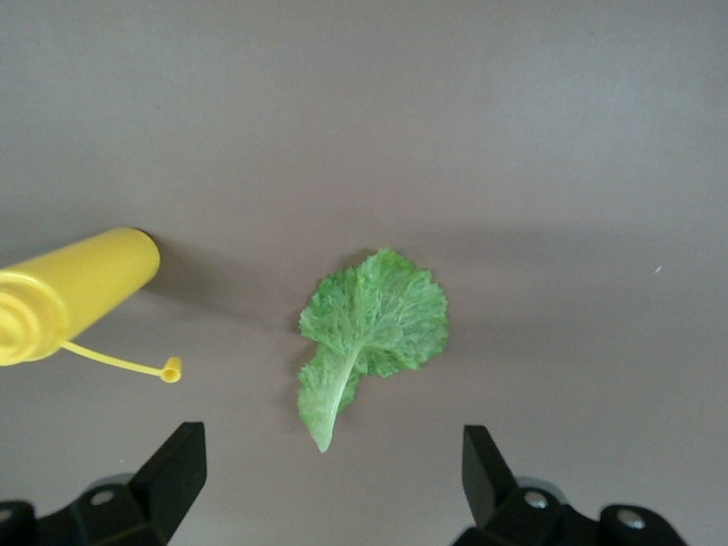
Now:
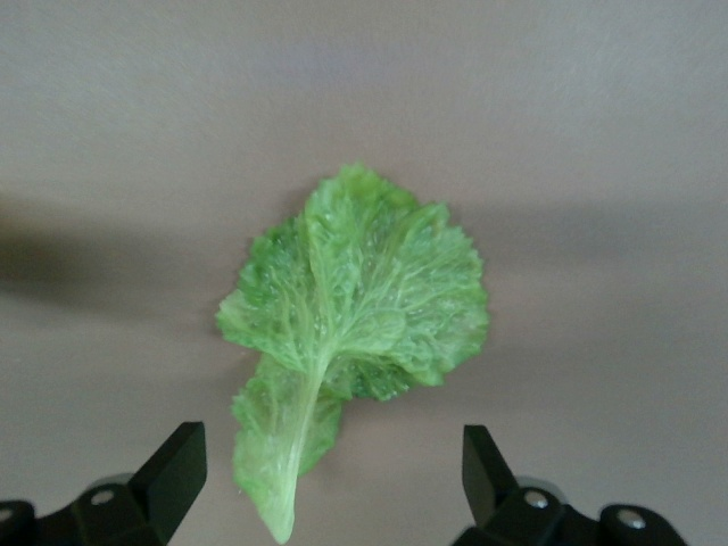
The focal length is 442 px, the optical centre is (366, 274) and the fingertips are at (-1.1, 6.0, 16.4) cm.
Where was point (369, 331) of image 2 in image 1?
[382, 336]
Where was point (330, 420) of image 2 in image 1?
[352, 386]
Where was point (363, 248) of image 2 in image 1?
[383, 290]
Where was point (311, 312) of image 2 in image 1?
[350, 323]
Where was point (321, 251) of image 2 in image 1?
[363, 293]
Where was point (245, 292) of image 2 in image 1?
[312, 308]
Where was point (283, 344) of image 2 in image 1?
[335, 340]
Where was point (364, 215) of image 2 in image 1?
[385, 272]
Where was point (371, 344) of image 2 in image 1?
[383, 343]
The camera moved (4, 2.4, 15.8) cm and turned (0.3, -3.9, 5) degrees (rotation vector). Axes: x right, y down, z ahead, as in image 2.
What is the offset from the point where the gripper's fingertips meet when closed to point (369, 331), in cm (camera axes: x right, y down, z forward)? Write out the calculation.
Same point in image 1: (382, 336)
Lens distortion: small
Without the rotation = (382, 336) rotated by (-0.3, 3.9, -5) degrees = (418, 336)
Parallax in x = 418 - 369 = 49 px
Pixels from centre = 418 - 366 = 52 px
Depth = (focal length * move right - pixels from centre * move ahead) / parallax = (442 * 4 - 52 * 15.8) / 49 = (1768 - 821.6) / 49 = 946.4 / 49 = 19.3 cm
Right of the camera = (x - centre x) * depth / focal length = (369 - 366) * 19.3 / 442 = 0.1 cm
Down from the camera = (y - centre y) * depth / focal length = (331 - 274) * 19.3 / 442 = 2.5 cm
Offset = (right, down, depth) - fingertips = (0.1, 2.5, 19.3) - (-1.1, 6.0, 16.4) = (1.2, -3.5, 2.9) cm
Between the fingers? no
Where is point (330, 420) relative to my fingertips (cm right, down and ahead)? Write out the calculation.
Same point in image 1: (352, 386)
Lens distortion: small
Without the rotation = (352, 386) rotated by (-0.3, 3.9, -5) degrees = (392, 388)
Parallax in x = 392 - 330 = 62 px
Pixels from centre = 392 - 366 = 26 px
Depth = (focal length * move right - pixels from centre * move ahead) / parallax = (442 * 4 - 26 * 15.8) / 62 = (1768 - 410.8) / 62 = 1357.2 / 62 = 21.9 cm
Right of the camera = (x - centre x) * depth / focal length = (330 - 366) * 21.9 / 442 = -1.8 cm
Down from the camera = (y - centre y) * depth / focal length = (420 - 274) * 21.9 / 442 = 7.2 cm
Offset = (right, down, depth) - fingertips = (-1.8, 7.2, 21.9) - (-1.1, 6.0, 16.4) = (-0.7, 1.2, 5.5) cm
Between the fingers? no
